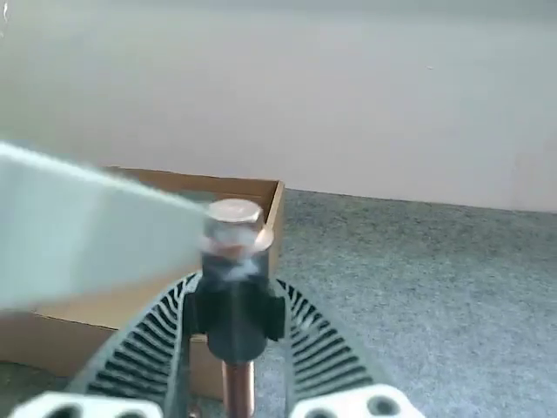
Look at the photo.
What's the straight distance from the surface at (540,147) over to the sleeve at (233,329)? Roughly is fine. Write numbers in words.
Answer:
seventeen inches
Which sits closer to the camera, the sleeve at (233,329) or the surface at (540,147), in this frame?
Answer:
the sleeve at (233,329)
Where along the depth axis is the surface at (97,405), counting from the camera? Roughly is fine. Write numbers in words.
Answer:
three inches
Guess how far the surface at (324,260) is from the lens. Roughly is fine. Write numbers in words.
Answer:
fifteen inches
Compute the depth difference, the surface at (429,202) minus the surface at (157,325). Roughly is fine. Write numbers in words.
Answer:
fourteen inches
